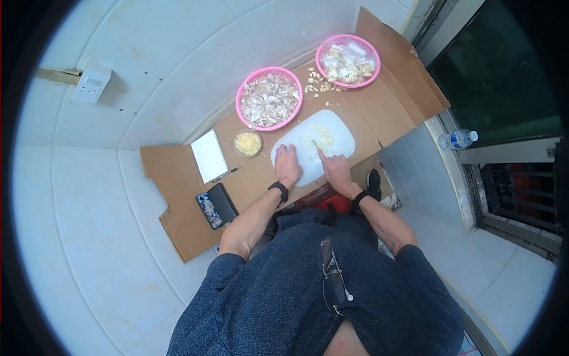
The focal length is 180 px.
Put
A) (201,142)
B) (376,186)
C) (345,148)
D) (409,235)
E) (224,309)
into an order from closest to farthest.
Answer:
(224,309)
(409,235)
(345,148)
(201,142)
(376,186)

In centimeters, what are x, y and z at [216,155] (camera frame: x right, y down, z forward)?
(-32.0, -12.2, 73.7)

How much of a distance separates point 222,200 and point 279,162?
0.995 feet

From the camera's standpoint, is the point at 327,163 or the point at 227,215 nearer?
the point at 327,163

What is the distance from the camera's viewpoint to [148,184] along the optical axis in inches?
20.03

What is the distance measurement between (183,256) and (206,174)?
36.7cm

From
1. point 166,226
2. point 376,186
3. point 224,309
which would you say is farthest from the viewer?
point 376,186

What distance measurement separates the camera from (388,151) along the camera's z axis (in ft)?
3.536

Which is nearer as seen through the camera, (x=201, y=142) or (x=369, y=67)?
(x=369, y=67)

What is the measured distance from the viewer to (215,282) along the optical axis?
255mm

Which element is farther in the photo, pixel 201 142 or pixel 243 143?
pixel 201 142

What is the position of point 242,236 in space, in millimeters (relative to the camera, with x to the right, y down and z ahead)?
(-108, 119, 393)

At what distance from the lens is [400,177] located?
1123 mm

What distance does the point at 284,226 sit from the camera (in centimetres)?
53.8

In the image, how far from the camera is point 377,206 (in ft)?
1.531

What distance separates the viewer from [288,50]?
0.596 meters

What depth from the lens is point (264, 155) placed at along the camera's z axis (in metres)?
0.705

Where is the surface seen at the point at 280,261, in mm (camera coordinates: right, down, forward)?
(-17, 133, 293)

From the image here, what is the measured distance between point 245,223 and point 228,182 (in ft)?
1.193

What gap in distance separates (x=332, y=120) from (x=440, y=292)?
0.616 m

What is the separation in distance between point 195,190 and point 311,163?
48.8 cm

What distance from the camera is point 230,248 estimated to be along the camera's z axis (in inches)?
13.49

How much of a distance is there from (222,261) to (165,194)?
43.7cm
